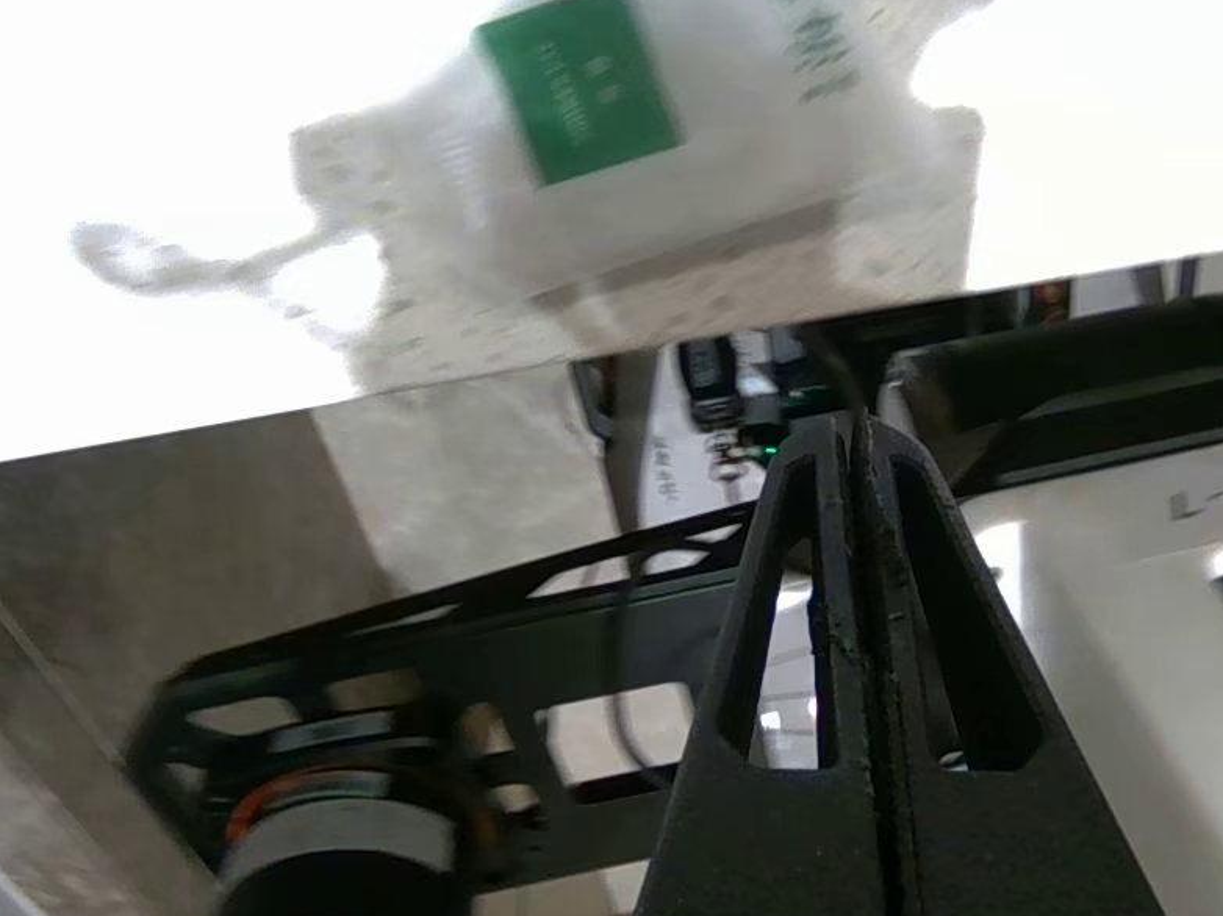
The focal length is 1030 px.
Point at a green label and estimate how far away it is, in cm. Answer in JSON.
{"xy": [565, 50], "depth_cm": 17.0}
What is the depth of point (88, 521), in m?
0.721
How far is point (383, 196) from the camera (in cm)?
18.9
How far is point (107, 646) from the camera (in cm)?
71.8
